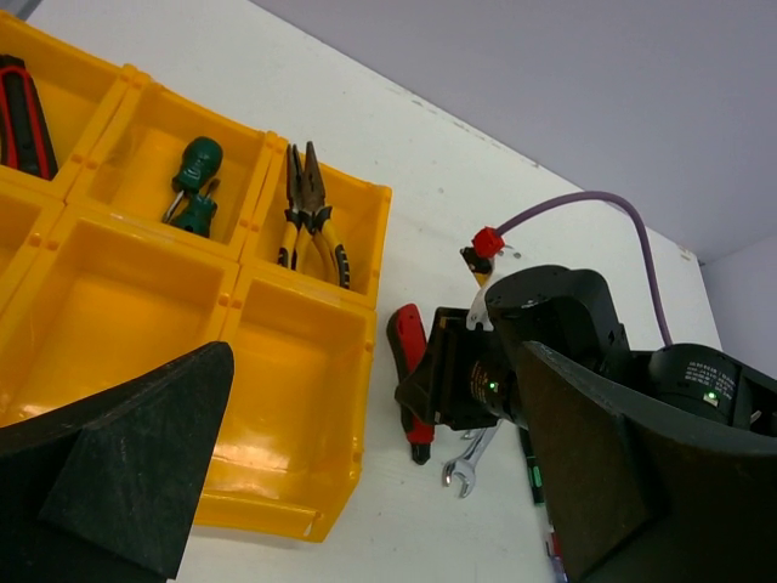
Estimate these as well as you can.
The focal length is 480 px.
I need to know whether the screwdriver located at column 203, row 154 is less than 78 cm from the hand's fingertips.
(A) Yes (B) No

A

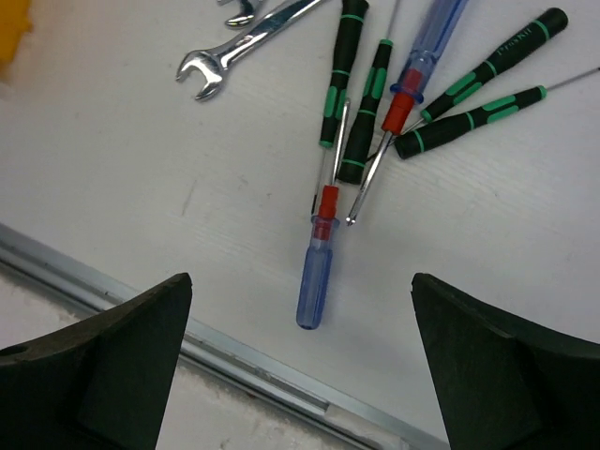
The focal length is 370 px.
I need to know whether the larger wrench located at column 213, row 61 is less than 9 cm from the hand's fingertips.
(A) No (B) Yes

A

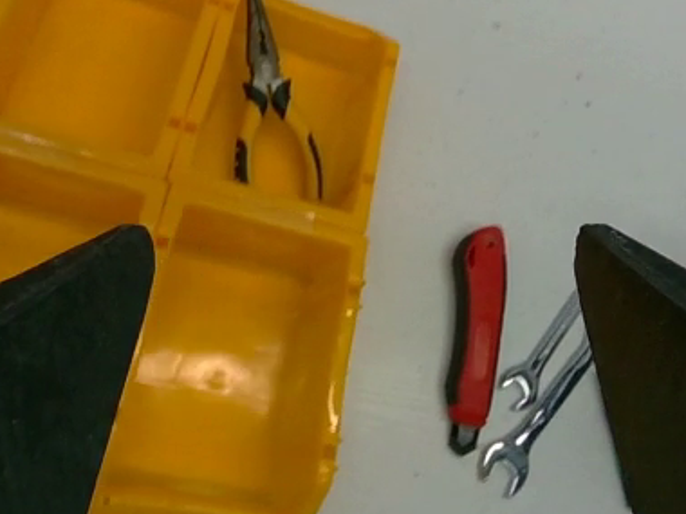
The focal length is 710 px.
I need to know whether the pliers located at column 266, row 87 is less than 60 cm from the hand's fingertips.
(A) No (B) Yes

B

